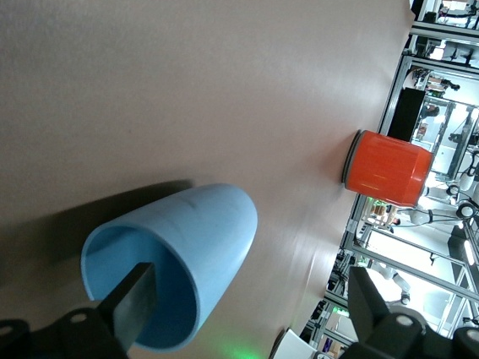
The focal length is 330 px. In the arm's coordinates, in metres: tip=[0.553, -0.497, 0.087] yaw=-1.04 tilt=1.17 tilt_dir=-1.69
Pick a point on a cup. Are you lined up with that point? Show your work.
Cup: at (182, 245)
Spot straight below the gripper: (205, 260)
Error right in the picture ≈ -0.004 m
Error up in the picture ≈ 0.013 m
Picture right, in the arm's axes = (cos(yaw), sin(yaw)) = (cos(-1.04), sin(-1.04)) = (0.506, -0.862)
Picture up, in the arm's axes = (-sin(yaw), cos(yaw)) = (0.862, 0.506)
Move = error right × picture right + error up × picture up = -0.004 × (0.506, -0.862) + 0.013 × (0.862, 0.506) = (0.009, 0.010) m
Goal = tip + move = (0.553, -0.497) + (0.009, 0.010) = (0.562, -0.487) m
Length of the move = √(0.009² + 0.010²) = 0.013 m
Lined up (within 0.02 m)? 0.013 < 0.02, so yes
